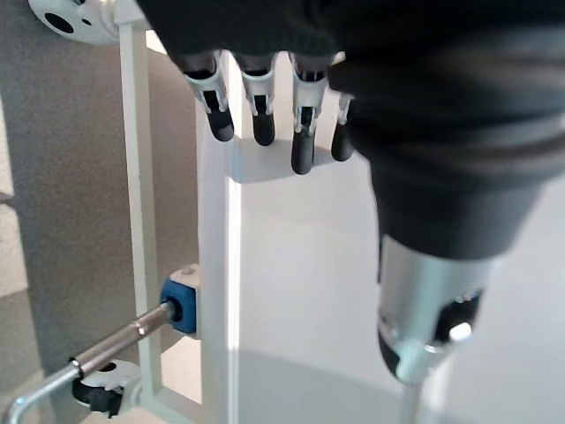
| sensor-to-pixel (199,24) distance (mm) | 65 |
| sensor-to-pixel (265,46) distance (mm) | 67 |
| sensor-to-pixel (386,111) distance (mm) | 52 |
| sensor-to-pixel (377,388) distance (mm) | 156 |
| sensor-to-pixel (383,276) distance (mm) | 73 |
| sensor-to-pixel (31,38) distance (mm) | 423 |
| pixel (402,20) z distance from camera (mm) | 43 |
